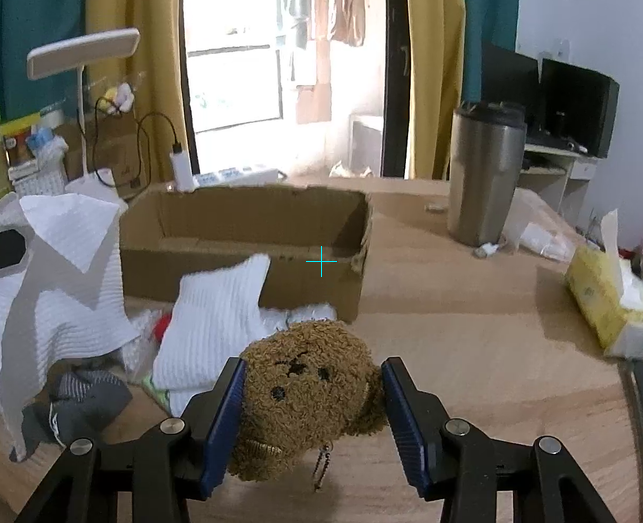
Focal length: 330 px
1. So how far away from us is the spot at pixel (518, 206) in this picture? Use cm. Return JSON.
{"result_cm": 32.6}
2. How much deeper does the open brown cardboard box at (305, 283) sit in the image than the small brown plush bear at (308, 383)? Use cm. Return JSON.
{"result_cm": 13.4}
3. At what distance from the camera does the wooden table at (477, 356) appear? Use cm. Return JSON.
{"result_cm": 22.9}
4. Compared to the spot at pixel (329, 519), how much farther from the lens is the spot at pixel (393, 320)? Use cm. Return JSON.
{"result_cm": 13.1}
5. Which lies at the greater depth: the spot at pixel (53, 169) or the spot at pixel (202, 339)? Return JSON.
{"result": "spot at pixel (53, 169)"}
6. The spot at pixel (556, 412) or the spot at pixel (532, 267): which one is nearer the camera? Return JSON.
{"result": "spot at pixel (556, 412)"}
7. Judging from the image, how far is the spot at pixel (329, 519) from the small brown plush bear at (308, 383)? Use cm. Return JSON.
{"result_cm": 10.3}
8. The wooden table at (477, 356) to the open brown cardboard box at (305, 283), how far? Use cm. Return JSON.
{"result_cm": 14.8}
